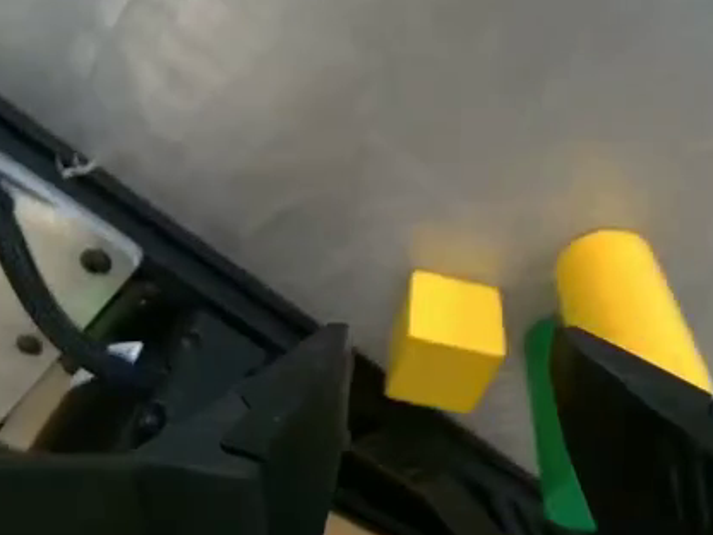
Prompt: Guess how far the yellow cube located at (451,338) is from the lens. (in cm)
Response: Approximately 16.5 cm.

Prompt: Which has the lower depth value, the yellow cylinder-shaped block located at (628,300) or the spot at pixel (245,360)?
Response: The yellow cylinder-shaped block located at (628,300).

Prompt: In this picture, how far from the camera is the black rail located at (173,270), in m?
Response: Approximately 0.178 m.

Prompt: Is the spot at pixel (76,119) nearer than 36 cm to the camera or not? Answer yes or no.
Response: Yes.

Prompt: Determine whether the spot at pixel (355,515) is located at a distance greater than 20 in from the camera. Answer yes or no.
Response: No.

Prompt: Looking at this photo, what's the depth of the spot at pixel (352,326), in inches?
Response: Approximately 8.2 in.

